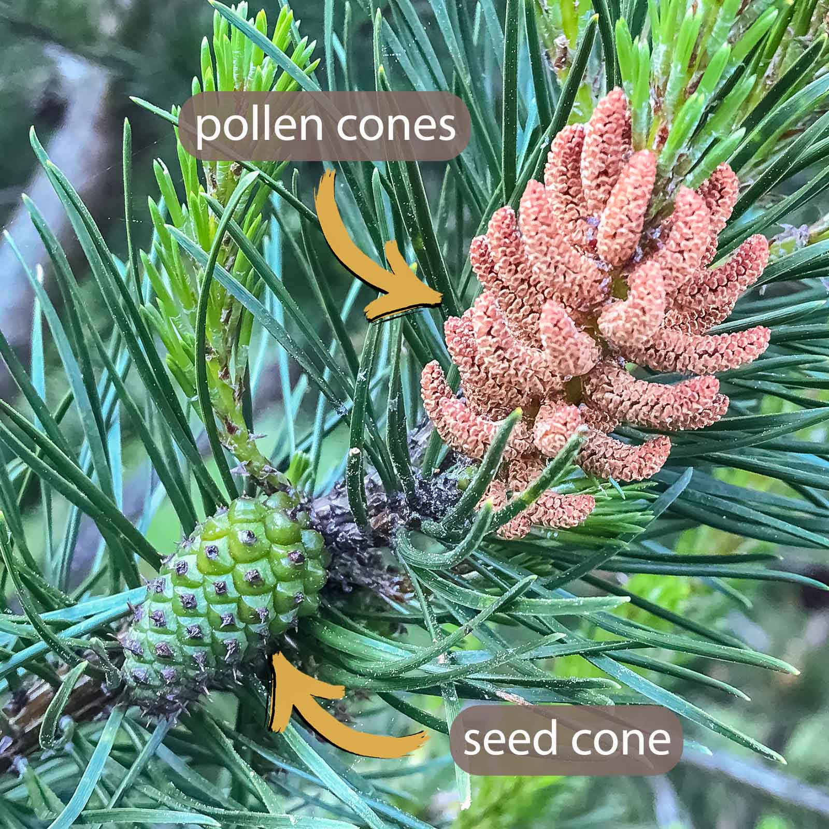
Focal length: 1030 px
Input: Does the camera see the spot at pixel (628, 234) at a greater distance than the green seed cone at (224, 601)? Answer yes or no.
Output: no
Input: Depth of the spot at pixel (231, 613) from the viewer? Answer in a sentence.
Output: From the viewpoint of this photo, the spot at pixel (231, 613) is 12.7cm away.
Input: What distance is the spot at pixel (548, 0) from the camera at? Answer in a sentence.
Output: The spot at pixel (548, 0) lies at roughly 12.1cm from the camera.
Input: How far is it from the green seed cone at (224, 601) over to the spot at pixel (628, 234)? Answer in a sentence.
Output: Measured in 3D, the distance from the green seed cone at (224, 601) to the spot at pixel (628, 234) is 6.6cm.
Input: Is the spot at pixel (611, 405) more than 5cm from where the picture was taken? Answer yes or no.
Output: yes
